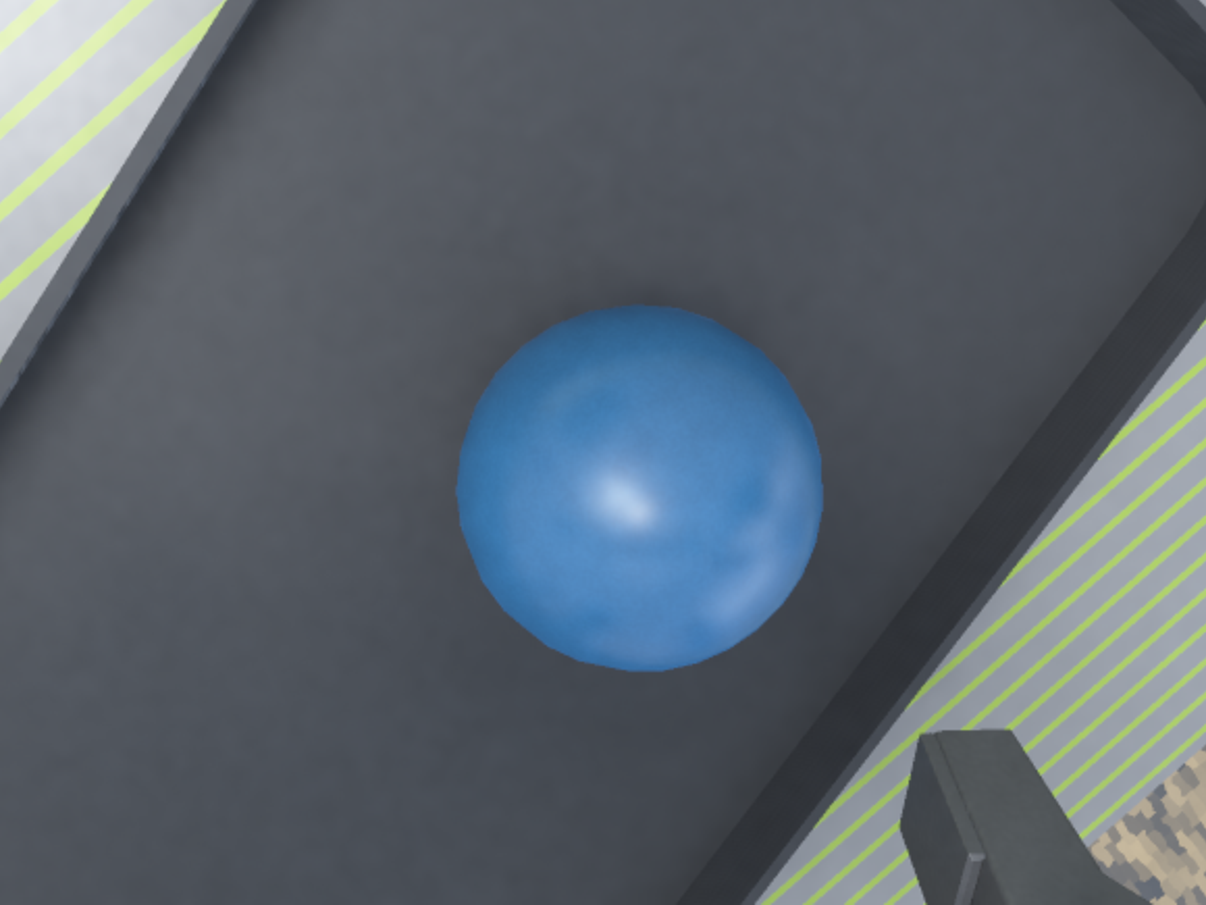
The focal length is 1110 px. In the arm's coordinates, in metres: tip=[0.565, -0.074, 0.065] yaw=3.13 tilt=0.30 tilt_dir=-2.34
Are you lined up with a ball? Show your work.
Ball: at (639, 487)
Going straight down, the gripper lands at: (366, 459)
Error right in the picture ≈ 0.038 m
Error up in the picture ≈ 0.014 m, after correcting for the viewing angle (in raw pixels, the point is below the landing spot)
Picture right, in the arm's axes = (cos(yaw), sin(yaw)) = (cos(3.13), sin(3.13)) = (-1.000, 0.012)
Picture up, in the arm's axes = (-sin(yaw), cos(yaw)) = (-0.012, -1.000)
Move = error right * picture right + error up * picture up = 0.038 * (-1.000, 0.012) + 0.014 * (-0.012, -1.000) = (-0.038, -0.014) m
Goal = tip + move = (0.565, -0.074) + (-0.038, -0.014) = (0.527, -0.088) m
Distance to move = sqrt((-0.038)^2 + (-0.014)^2) = 0.040 m
Lined up (within 0.02 m)? 0.040 >= 0.02, so no
